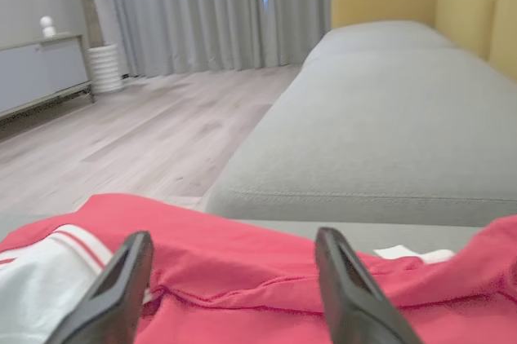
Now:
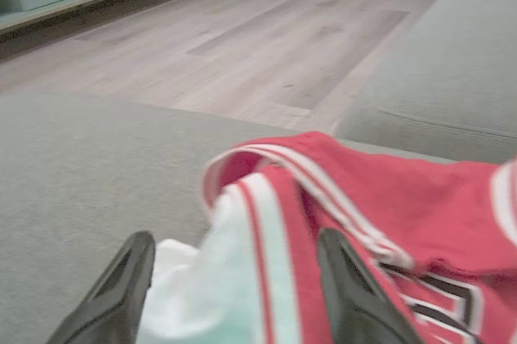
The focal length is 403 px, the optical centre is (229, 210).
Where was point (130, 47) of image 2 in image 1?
[24, 163]
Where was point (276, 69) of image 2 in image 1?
[167, 166]
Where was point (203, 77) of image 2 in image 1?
[99, 181]
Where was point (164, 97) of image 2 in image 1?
[61, 205]
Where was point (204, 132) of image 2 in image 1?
hidden
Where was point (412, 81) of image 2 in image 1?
[252, 164]
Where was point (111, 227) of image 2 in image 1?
out of view
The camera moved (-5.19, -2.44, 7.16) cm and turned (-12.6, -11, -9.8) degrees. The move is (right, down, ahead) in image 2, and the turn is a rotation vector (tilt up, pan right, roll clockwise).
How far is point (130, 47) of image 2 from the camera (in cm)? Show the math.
Match in image 1: (24, 163)
Lens distortion: small
Without the rotation = (24, 163) rotated by (12.6, 11, 9.8) degrees = (123, 48)
Shift in x = 123 - 130 = -7 px, too small to triangulate
Depth ≈ 182.2 cm
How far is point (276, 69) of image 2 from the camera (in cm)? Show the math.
Match in image 1: (167, 166)
Lens distortion: small
Without the rotation = (167, 166) rotated by (12.6, 11, 9.8) degrees = (260, 70)
Shift in x = 260 - 276 = -16 px
Pixels from centre = 260 - 229 = 31 px
Depth = (focal length * move right - pixels from centre * move ahead) / shift = (403 * (-5.19) - 31 * 7.16) / (-16) = (-2091.57 - 221.96) / (-16) = -2313.53 / (-16) = 144.6 cm
